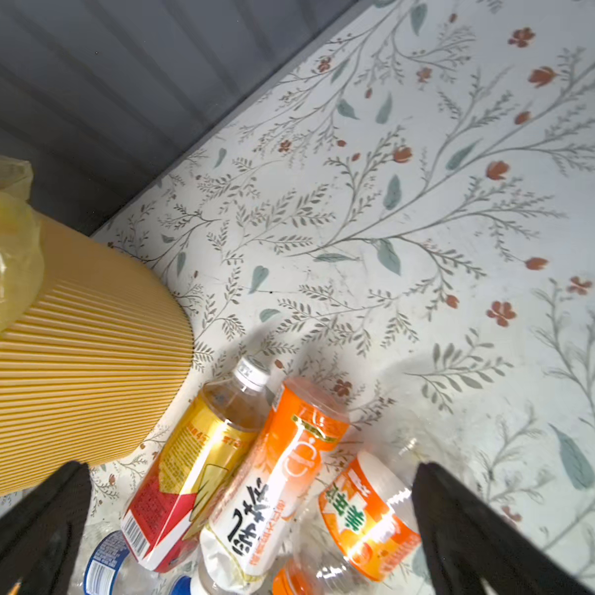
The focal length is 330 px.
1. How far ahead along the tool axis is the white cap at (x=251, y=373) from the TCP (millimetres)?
Something like 162 millimetres.
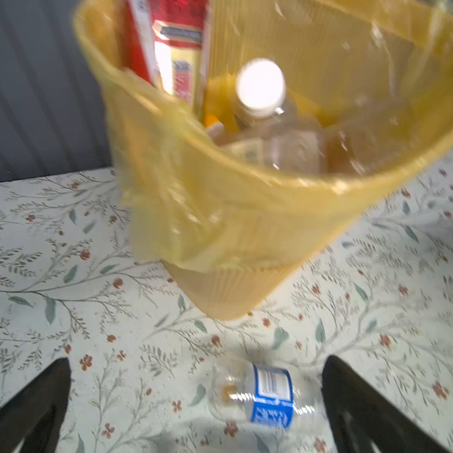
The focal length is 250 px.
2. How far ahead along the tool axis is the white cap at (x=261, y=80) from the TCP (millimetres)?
Something like 180 millimetres.
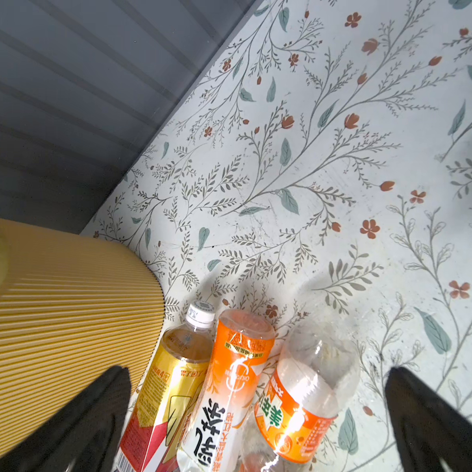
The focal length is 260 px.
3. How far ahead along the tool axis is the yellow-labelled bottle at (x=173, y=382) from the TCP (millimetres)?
Something like 112 millimetres.
